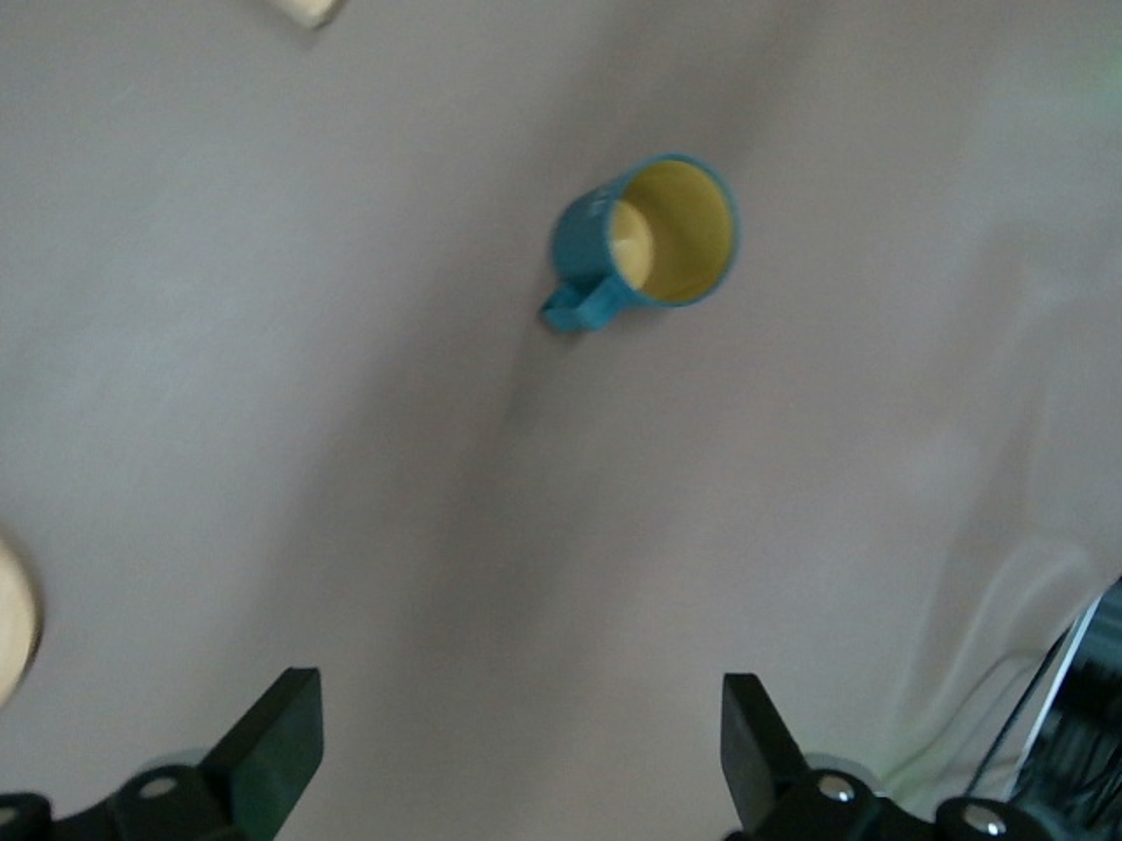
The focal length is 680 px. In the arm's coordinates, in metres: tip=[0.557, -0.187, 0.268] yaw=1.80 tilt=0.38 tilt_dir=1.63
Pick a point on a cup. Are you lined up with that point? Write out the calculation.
Cup: pixel (649, 240)
Going straight down, the gripper lands at: (386, 468)
Offset right in the image ≈ 0.177 m
Offset up in the image ≈ 0.141 m
Image right, in the arm's axes = (cos(yaw), sin(yaw)) = (cos(1.80), sin(1.80)) = (-0.227, 0.974)
Image up, in the arm's axes = (-sin(yaw), cos(yaw)) = (-0.974, -0.227)
Move = offset right × image right + offset up × image up = 0.177 × (-0.227, 0.974) + 0.141 × (-0.974, -0.227) = (-0.178, 0.140) m
New position = tip + move = (0.557, -0.187) + (-0.178, 0.140) = (0.379, -0.047) m
Length of the move = √((-0.178)² + 0.140²) = 0.226 m
Lined up (within 0.02 m)? 0.226 ≥ 0.02, so no
